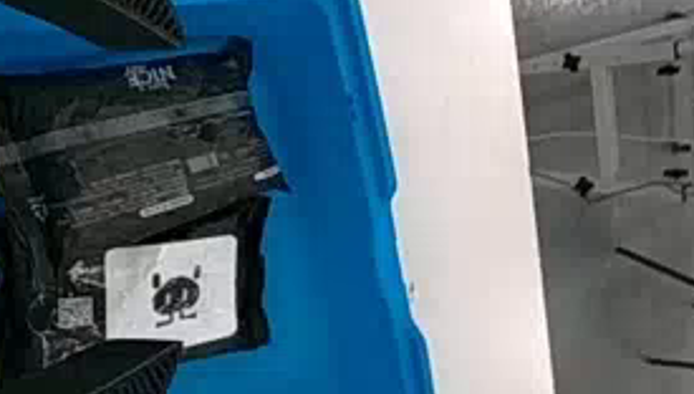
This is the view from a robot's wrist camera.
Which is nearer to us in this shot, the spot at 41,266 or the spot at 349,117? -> the spot at 41,266
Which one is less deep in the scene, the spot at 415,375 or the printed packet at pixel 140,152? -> the printed packet at pixel 140,152
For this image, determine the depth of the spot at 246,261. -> about 29.7 centimeters
